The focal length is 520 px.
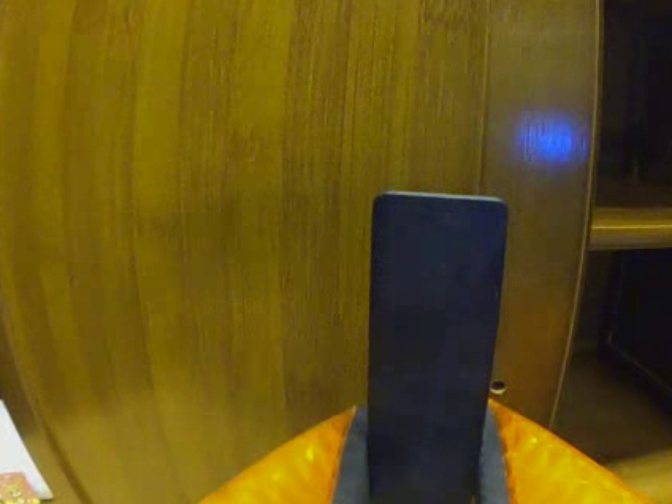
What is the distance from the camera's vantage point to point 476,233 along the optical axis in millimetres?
111

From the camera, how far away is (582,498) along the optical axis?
0.086 m

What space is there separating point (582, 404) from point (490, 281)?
20.08 inches

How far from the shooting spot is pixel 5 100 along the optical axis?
19.1cm

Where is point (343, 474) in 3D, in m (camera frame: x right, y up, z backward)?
(0.000, -0.061, -0.112)

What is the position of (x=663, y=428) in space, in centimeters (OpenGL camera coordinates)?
(33.6, -23.2, -43.3)

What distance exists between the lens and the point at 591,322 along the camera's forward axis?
62.8cm

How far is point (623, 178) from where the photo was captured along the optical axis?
50.0 centimetres

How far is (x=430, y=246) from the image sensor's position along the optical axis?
0.377ft

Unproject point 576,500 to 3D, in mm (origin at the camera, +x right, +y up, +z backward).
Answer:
(47, -62, -87)

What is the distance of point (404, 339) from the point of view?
0.122m

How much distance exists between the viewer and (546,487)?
9.4 cm

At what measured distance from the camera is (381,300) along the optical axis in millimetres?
122

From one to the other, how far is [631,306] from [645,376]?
0.341 ft
